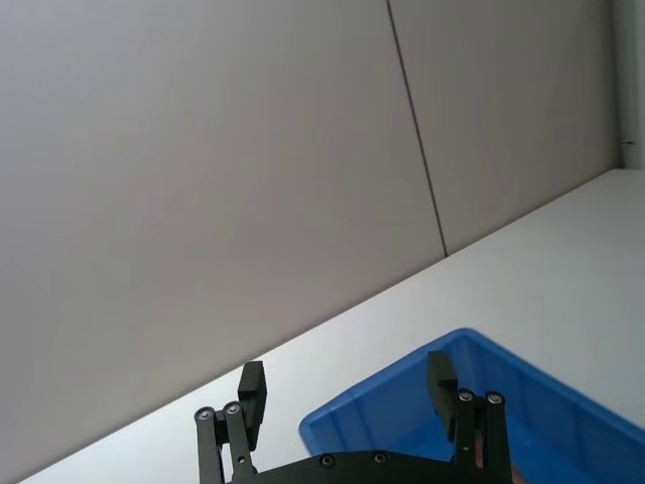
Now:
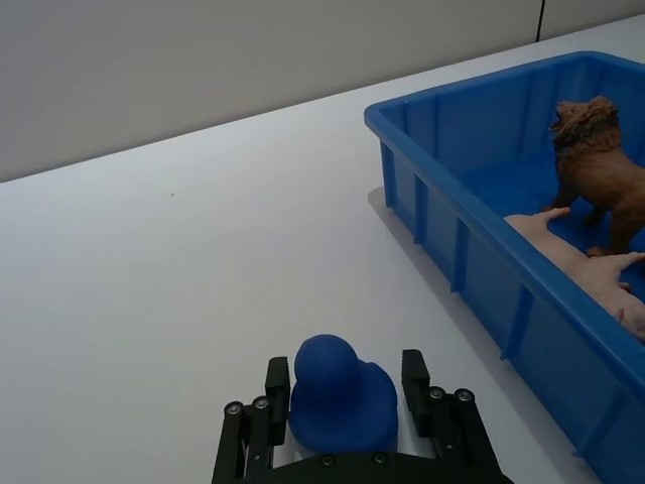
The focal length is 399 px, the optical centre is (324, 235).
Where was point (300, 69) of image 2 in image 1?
[256, 330]
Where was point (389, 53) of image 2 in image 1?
[328, 297]
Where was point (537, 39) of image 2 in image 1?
[446, 254]
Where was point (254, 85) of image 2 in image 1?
[218, 354]
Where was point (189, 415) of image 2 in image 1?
out of view
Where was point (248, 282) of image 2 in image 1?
out of view
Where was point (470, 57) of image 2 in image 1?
[396, 280]
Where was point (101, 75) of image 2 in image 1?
[84, 384]
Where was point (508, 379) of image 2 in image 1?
out of view
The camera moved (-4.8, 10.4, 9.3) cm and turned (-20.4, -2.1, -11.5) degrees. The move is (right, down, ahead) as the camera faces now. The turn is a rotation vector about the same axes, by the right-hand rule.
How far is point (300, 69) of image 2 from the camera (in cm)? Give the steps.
In image 1: (256, 330)
Lens distortion: small
With the camera's turn undone = (256, 330) rotated by (20.4, 2.1, 11.5) degrees = (269, 173)
Disparity in y = 173 - 69 = 104 px
Pixels from centre = 173 - 235 = -62 px
Depth = (focal length × move down - pixels from centre × move ahead) / disparity = (399 × 10.4 - (-62) × 9.3) / 104 = (4149.6 - (-576.6)) / 104 = 4726.2 / 104 = 45.4 cm
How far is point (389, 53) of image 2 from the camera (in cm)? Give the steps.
In image 1: (328, 297)
Lens distortion: small
With the camera's turn undone = (328, 297) rotated by (20.4, 2.1, 11.5) degrees = (345, 155)
Disparity in y = 155 - 53 = 102 px
Pixels from centre = 155 - 235 = -80 px
Depth = (focal length × move down - pixels from centre × move ahead) / disparity = (399 × 10.4 - (-80) × 9.3) / 102 = (4149.6 - (-744)) / 102 = 4893.6 / 102 = 48.0 cm
